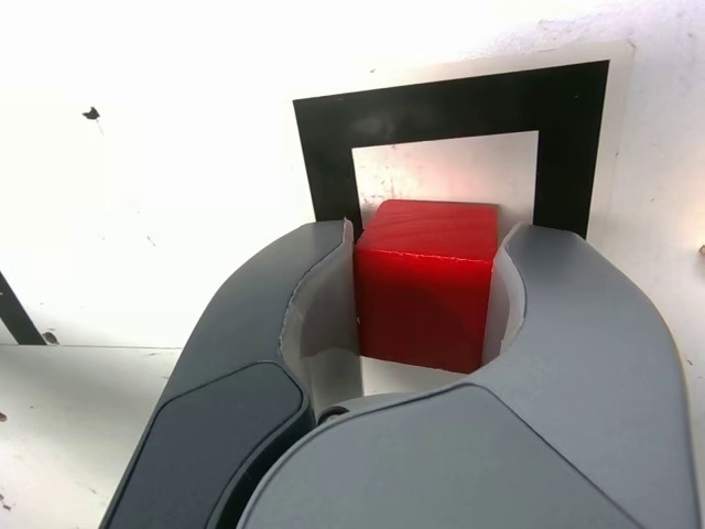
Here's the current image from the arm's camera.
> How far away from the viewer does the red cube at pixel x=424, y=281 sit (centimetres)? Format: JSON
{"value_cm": 11.9}
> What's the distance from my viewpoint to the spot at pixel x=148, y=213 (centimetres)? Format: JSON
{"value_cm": 18.0}
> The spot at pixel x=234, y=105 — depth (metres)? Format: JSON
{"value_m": 0.151}
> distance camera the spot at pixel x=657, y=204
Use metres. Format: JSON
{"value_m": 0.141}
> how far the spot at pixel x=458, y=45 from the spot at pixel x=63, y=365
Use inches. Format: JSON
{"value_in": 10.2}
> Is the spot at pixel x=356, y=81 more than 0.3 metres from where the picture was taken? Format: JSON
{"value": false}
